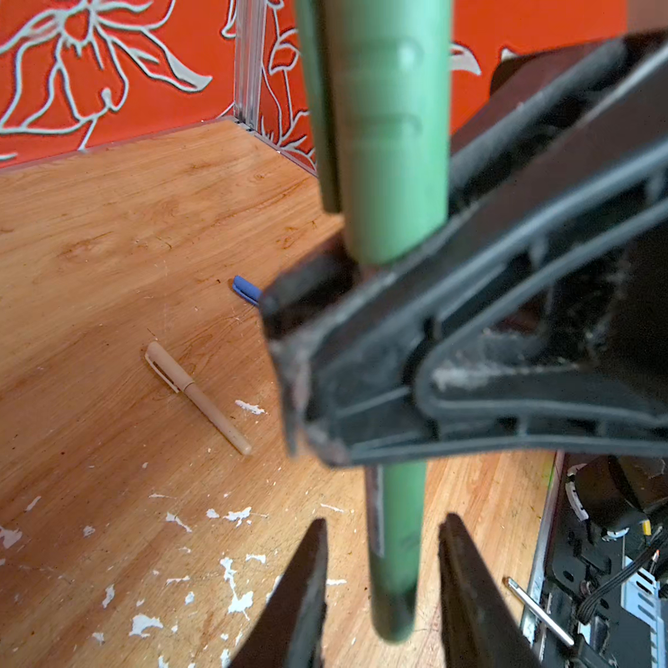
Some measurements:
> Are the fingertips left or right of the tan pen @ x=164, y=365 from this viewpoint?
right
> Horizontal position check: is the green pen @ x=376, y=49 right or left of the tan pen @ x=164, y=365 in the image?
right
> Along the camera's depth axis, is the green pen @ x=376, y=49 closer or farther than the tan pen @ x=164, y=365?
closer
